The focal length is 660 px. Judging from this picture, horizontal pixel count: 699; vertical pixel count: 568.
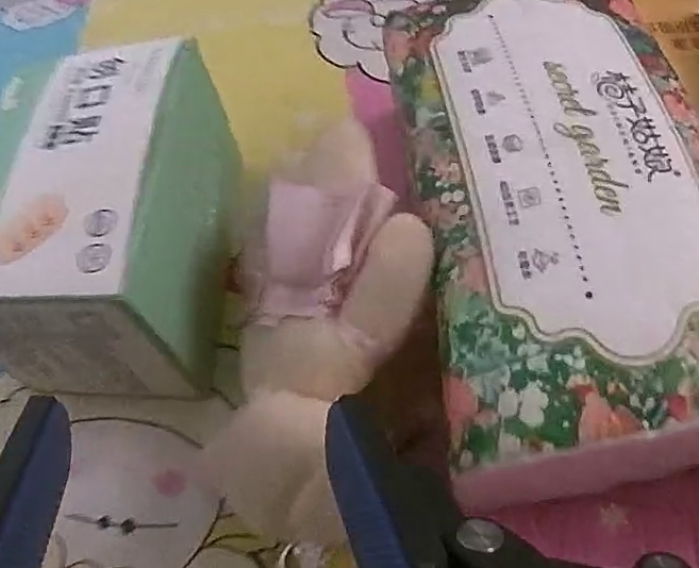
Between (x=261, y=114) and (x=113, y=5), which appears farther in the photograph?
(x=113, y=5)

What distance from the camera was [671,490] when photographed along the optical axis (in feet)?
0.525

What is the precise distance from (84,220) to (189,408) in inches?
2.79

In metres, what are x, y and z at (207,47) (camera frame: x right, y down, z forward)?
(-0.062, -0.107, 0.278)

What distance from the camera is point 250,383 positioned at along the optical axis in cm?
15.8

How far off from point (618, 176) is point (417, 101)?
0.195 feet

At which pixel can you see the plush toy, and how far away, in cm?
[314,280], 15.3 cm

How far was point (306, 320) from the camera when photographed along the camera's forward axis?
0.503 ft

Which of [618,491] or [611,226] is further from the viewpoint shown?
[618,491]

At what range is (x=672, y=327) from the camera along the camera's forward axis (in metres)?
0.124

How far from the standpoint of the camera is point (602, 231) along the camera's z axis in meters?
0.136

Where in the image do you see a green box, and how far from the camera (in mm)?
(92,227), 145 mm

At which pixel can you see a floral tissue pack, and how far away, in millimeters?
(582, 227), 138 millimeters

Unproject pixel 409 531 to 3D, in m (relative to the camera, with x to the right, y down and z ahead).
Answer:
(0.009, 0.034, 0.085)

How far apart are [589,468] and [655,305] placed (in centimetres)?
3.6

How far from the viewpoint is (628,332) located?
4.92 inches

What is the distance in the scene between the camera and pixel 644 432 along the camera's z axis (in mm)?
118

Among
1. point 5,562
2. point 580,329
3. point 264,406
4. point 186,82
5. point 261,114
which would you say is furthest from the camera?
point 261,114

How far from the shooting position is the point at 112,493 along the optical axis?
18.0 centimetres
